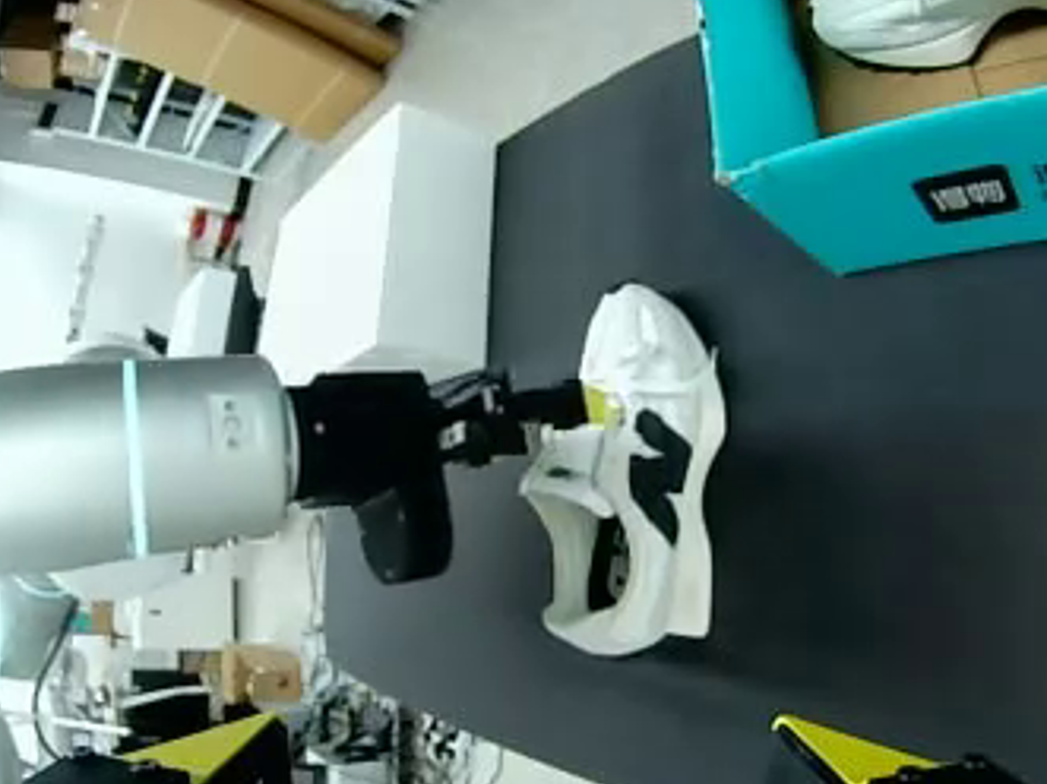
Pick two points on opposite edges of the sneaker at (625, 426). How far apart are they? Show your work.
True span: about 28.0 cm
Opposite edges: (609, 656), (635, 287)
Apparent span = sqrt((635 - 609)^2 + (656 - 287)^2) = 370 px
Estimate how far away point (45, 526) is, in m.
0.237
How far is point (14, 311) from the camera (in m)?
3.500
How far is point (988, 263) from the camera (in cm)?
34.2
